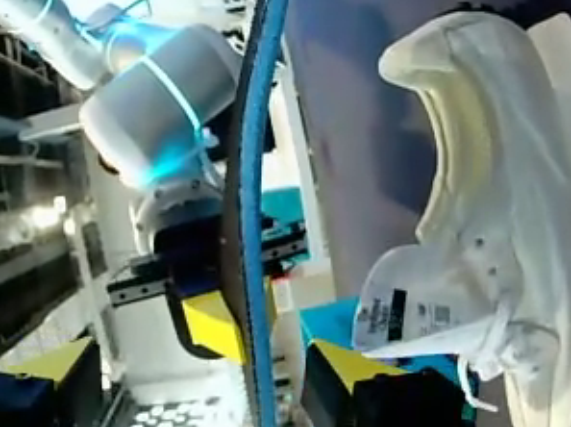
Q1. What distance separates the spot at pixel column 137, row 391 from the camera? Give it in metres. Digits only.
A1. 7.01

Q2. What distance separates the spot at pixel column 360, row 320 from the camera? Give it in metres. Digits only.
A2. 0.22

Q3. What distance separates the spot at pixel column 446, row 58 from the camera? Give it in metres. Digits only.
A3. 0.19

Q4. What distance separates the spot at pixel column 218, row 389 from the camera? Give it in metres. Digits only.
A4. 7.12

